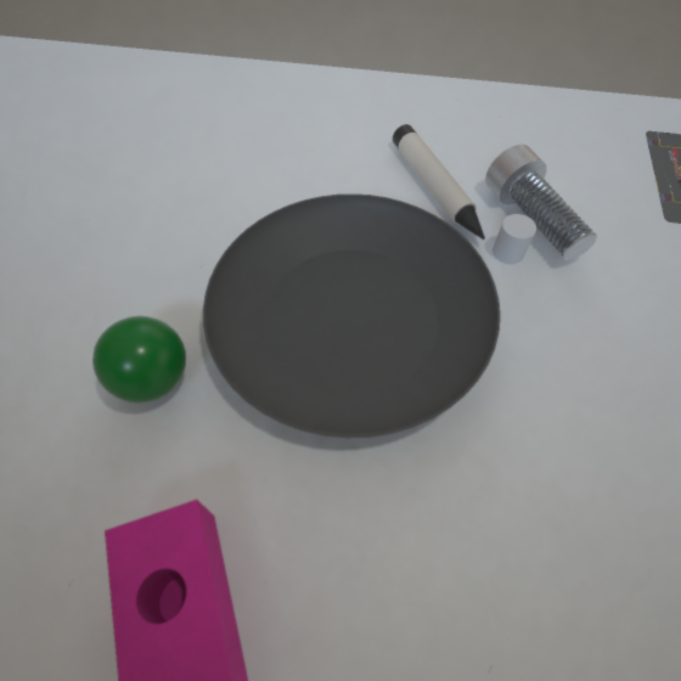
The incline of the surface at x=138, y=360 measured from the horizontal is 36°.
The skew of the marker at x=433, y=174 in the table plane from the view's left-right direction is 66°.
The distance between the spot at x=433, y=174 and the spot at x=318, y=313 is 12 centimetres.
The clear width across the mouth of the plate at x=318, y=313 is 14 centimetres.
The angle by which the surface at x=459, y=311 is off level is 26°.
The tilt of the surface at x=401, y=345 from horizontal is 0°.
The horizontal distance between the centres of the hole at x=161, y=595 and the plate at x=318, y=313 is 15 centimetres.
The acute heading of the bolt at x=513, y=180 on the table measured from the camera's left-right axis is 67°.
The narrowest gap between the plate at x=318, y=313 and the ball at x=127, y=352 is 1 centimetre.
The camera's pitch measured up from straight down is 31°.
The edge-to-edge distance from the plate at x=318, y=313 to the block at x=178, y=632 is 4 centimetres.
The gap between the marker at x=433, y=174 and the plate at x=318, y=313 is 2 centimetres.
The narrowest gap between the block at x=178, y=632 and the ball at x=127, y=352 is 5 centimetres.
